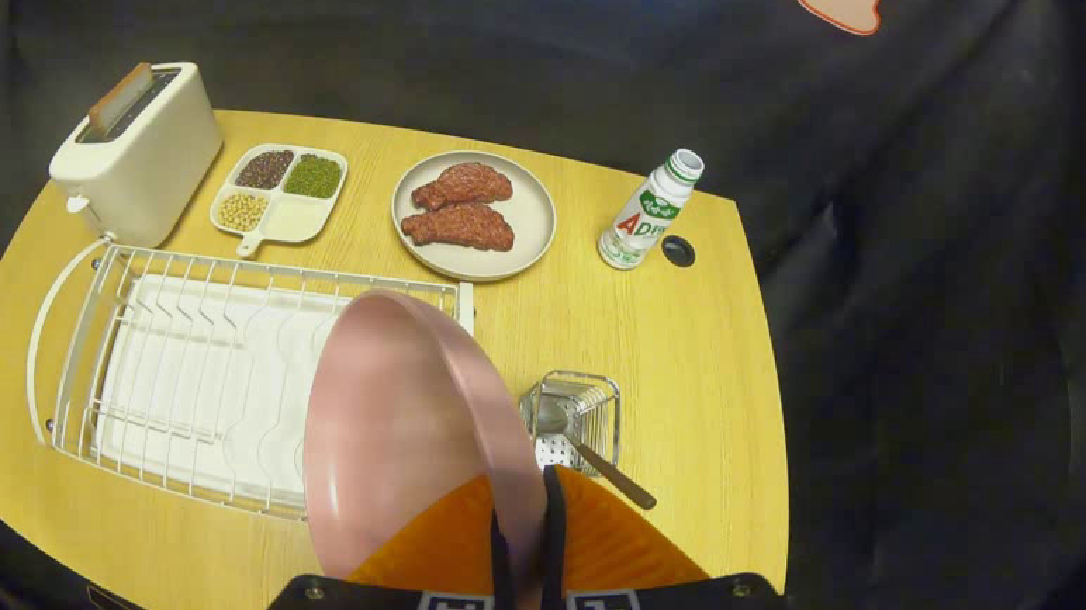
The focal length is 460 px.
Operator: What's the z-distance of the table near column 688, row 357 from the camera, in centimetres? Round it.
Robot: 53 cm from the camera.
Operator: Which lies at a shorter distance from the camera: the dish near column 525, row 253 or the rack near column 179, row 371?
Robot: I'd say the rack.
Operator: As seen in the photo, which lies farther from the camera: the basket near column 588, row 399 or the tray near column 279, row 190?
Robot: The tray, by depth.
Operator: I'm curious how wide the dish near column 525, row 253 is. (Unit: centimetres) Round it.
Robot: Probably around 21 cm.
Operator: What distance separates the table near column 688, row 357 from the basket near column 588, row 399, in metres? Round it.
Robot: Just about 0.19 m.
